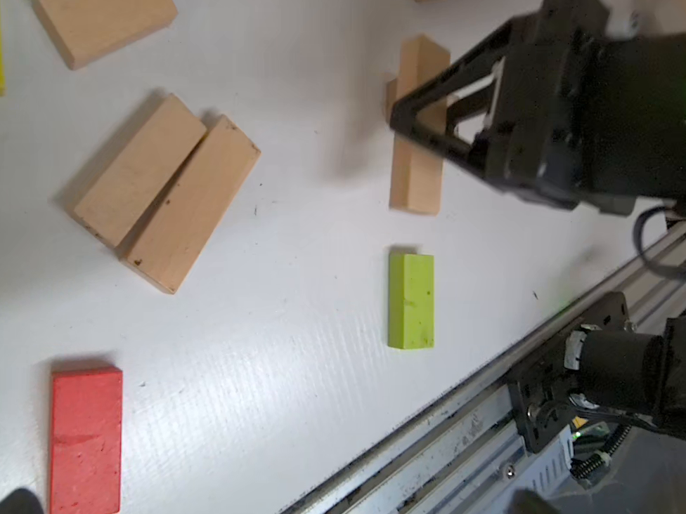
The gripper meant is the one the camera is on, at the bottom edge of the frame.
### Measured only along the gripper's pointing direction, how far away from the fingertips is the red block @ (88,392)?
95 mm

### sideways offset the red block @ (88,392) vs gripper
left: 82 mm

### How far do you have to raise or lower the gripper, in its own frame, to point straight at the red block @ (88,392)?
down: 58 mm

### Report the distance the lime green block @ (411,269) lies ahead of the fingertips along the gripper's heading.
210 mm

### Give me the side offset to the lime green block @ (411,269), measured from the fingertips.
right: 91 mm

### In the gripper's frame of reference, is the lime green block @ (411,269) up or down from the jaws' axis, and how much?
down: 65 mm

